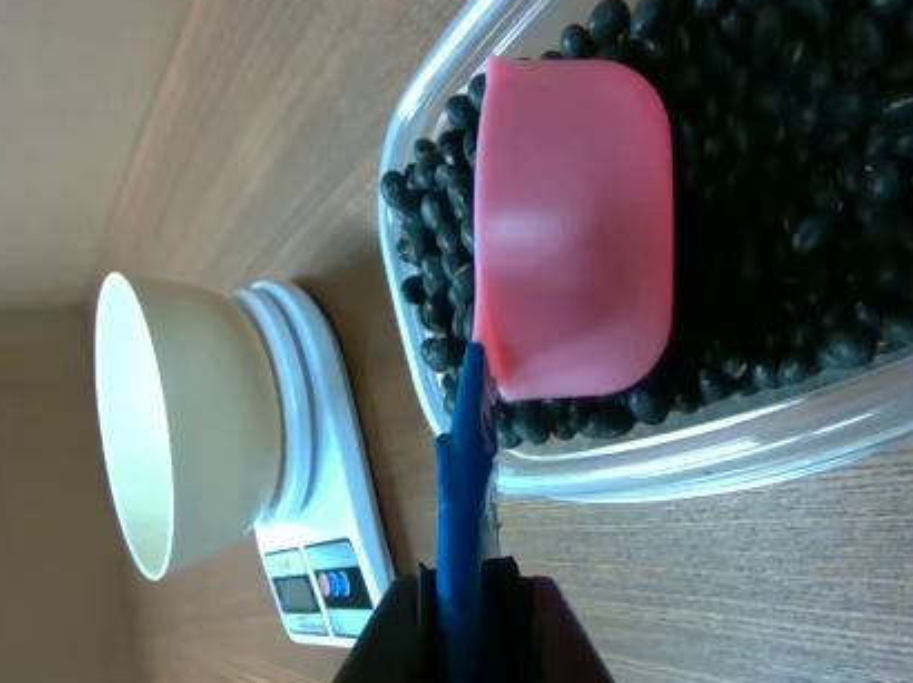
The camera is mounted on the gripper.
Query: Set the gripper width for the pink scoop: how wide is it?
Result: 0.034 meters
